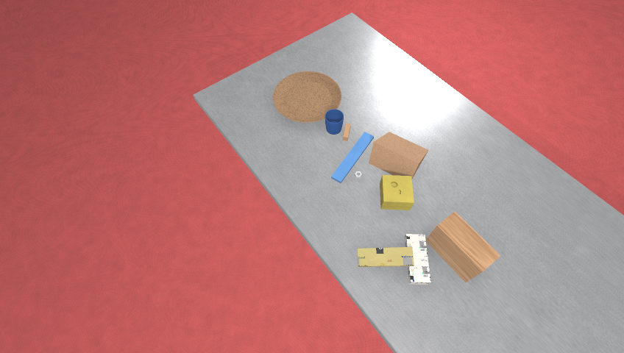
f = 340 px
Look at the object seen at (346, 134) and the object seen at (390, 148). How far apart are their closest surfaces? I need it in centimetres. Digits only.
8.6
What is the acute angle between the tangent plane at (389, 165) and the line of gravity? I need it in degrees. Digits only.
0
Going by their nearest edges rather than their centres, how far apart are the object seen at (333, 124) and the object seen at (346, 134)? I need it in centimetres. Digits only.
0.8
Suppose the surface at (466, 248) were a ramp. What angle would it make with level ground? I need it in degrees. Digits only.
1
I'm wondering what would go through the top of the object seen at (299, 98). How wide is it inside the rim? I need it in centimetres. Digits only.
20.3
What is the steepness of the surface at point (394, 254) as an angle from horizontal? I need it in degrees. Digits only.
12
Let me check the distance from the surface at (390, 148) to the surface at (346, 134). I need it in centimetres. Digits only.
16.0
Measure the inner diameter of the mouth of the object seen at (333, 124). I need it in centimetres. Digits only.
4.9
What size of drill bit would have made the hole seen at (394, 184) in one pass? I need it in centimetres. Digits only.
1.7
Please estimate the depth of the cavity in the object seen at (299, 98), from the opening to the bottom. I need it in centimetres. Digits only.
1.5
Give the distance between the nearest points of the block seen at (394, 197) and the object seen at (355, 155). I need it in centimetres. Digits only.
8.6
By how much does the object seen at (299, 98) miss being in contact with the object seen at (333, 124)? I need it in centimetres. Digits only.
0.7
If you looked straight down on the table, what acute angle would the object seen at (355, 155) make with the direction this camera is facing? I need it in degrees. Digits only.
36
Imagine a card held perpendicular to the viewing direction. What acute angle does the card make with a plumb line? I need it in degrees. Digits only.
60
